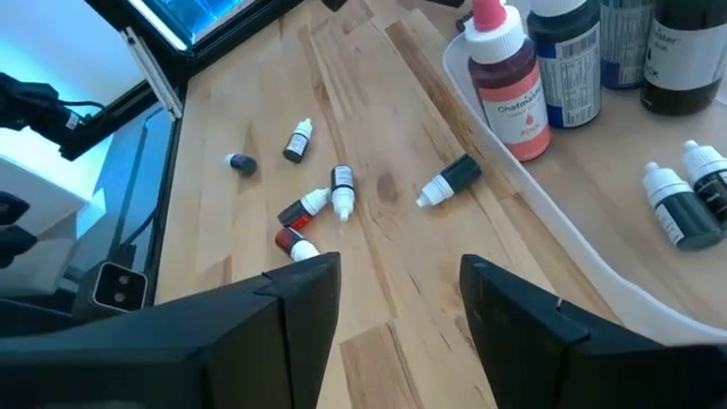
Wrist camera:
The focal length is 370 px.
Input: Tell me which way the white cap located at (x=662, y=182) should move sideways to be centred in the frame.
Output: left
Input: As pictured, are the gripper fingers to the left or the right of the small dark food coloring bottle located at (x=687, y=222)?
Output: left
